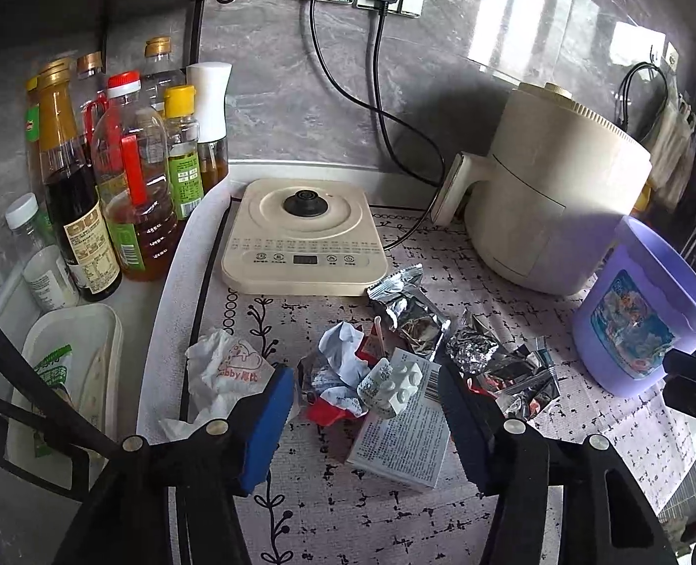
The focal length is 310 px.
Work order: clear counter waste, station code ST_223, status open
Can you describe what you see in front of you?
I see a kitchen counter with bottles, appliances, a bin, and crumpled wrappers and packaging scattered on a patterned covering.

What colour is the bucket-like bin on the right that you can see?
The bin is purple.

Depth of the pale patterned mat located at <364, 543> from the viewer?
approx. 14.6 centimeters

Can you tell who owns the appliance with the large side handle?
No, the photo can't show that.

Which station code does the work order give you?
The station code is ST_223.

